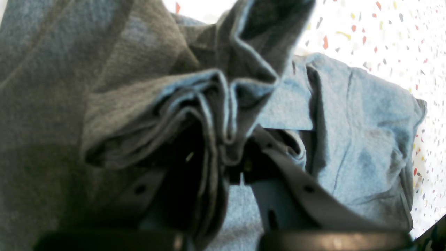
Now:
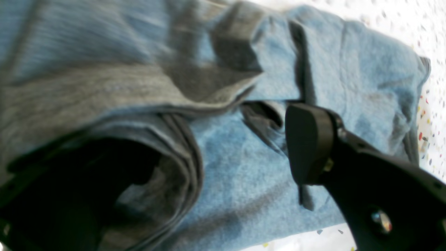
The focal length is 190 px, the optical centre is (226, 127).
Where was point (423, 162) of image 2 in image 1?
[417, 196]
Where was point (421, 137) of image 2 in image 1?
[416, 173]
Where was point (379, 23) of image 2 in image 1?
[380, 69]
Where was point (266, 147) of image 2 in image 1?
hidden
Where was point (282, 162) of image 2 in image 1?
hidden
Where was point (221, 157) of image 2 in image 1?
hidden
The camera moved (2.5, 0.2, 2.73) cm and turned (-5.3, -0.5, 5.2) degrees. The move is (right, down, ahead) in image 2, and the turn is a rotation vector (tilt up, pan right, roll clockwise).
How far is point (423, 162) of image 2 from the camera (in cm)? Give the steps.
In image 1: (417, 196)
Lens distortion: small
With the camera's turn undone = (417, 196) rotated by (5.3, 0.5, -5.2) degrees = (420, 160)
Disparity in x = 420 - 423 = -3 px, too small to triangulate
Estimated depth ≈ 33.3 cm
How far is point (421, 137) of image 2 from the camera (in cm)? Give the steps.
In image 1: (416, 173)
Lens distortion: small
With the camera's turn undone = (416, 173) rotated by (5.3, 0.5, -5.2) degrees = (419, 138)
Disparity in x = 419 - 421 = -2 px, too small to triangulate
Estimated depth ≈ 32.7 cm
